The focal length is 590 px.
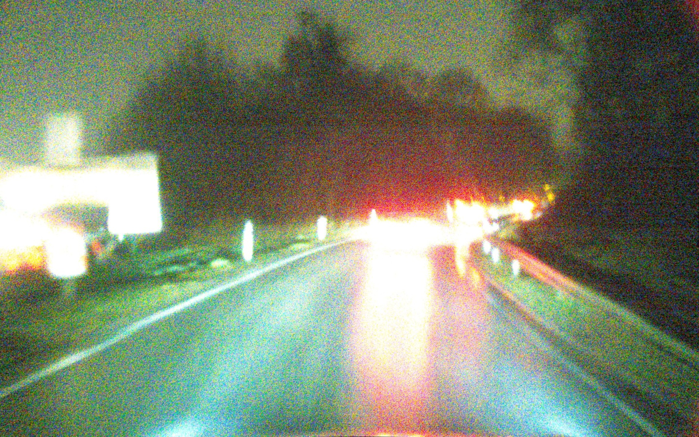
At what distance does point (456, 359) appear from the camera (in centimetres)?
643

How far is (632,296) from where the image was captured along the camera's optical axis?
1178 cm

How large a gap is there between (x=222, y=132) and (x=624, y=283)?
107ft

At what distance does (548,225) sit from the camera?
28365 millimetres

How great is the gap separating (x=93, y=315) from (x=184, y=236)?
24.8m

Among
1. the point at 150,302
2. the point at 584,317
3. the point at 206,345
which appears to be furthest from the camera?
the point at 150,302

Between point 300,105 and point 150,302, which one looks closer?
point 150,302

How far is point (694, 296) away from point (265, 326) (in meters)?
7.58

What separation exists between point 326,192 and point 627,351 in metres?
35.9

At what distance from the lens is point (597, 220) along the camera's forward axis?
22092 mm

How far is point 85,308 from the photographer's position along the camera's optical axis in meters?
9.44

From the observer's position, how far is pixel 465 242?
44.3 meters

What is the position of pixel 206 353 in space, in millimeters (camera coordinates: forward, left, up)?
(6400, 1615, -1431)

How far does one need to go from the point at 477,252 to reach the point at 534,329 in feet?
44.4

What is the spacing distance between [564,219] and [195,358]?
21.2m

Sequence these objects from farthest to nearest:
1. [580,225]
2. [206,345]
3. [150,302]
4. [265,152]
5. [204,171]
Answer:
[265,152] > [204,171] > [580,225] > [150,302] > [206,345]

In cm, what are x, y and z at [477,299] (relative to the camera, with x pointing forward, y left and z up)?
(1091, -227, -149)

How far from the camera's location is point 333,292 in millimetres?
11114

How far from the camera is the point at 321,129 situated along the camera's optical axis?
1599 inches

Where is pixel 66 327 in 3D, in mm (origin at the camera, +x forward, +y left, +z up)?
(7558, 3717, -1373)

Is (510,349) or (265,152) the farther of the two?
(265,152)

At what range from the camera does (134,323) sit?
7976mm

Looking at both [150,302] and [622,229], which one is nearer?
[150,302]
